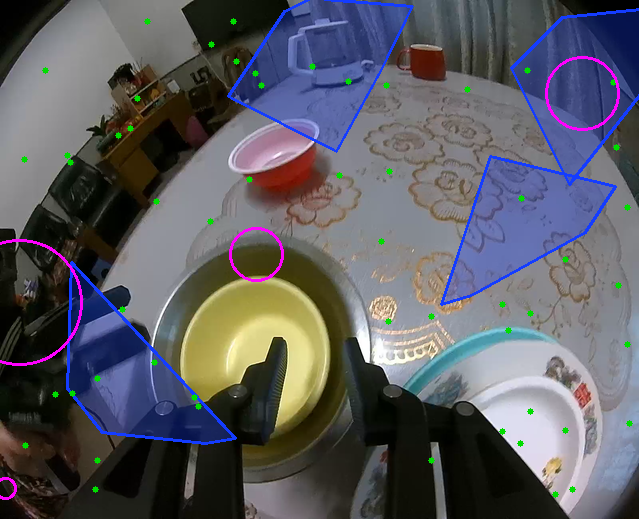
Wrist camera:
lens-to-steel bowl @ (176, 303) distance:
18.6 cm
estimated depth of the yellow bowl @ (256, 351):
18.7 cm
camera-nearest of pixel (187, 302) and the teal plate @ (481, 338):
the teal plate @ (481, 338)
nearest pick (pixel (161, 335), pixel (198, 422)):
pixel (198, 422)
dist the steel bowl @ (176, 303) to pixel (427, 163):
31.2 cm
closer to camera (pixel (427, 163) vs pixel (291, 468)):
pixel (291, 468)
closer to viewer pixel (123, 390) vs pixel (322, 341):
pixel (322, 341)
